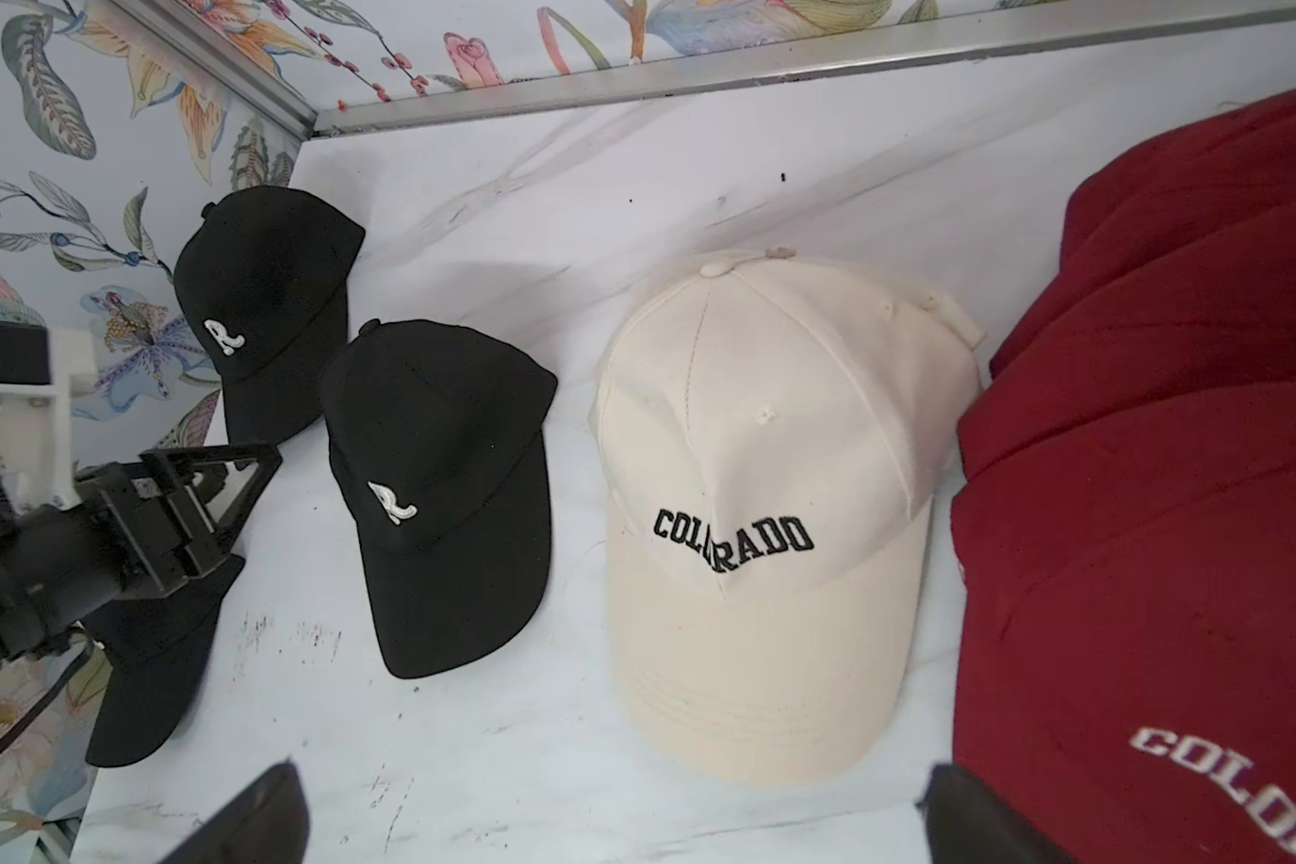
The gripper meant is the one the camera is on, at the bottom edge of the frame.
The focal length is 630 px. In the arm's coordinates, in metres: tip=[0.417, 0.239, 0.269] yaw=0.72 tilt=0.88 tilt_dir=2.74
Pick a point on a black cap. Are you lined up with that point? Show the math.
Black cap: pixel (435, 397)
Where the gripper would land if lowered vertically: (851, 712)
Offset right in the picture: about -0.227 m
Offset up in the picture: about 0.169 m
Picture right, in the arm's axes = (cos(yaw), sin(yaw)) = (cos(0.72), sin(0.72)) = (0.752, 0.659)
Picture up, in the arm's axes = (-sin(yaw), cos(yaw)) = (-0.659, 0.752)
Move = offset right * picture right + offset up * picture up = -0.227 * (0.752, 0.659) + 0.169 * (-0.659, 0.752) = (-0.282, -0.023) m
Goal = tip + move = (0.417, 0.239) + (-0.282, -0.023) = (0.135, 0.216) m
Distance to move = sqrt((-0.282)^2 + (-0.023)^2) = 0.283 m
Lined up (within 0.02 m)? 0.283 >= 0.02, so no
